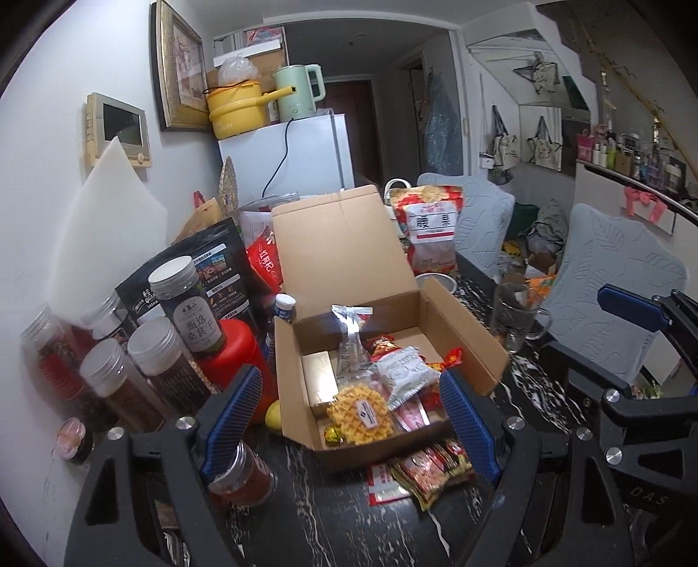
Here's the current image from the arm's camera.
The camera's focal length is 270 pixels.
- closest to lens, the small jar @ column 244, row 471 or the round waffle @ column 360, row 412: The small jar.
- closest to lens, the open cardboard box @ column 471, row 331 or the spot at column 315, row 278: The open cardboard box @ column 471, row 331.
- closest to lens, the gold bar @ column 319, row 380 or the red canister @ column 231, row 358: The red canister.
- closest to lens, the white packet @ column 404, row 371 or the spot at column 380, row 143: The white packet @ column 404, row 371.
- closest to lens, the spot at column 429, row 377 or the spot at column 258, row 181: The spot at column 429, row 377.
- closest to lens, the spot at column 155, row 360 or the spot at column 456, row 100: The spot at column 155, row 360.
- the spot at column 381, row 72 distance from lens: 268 cm.
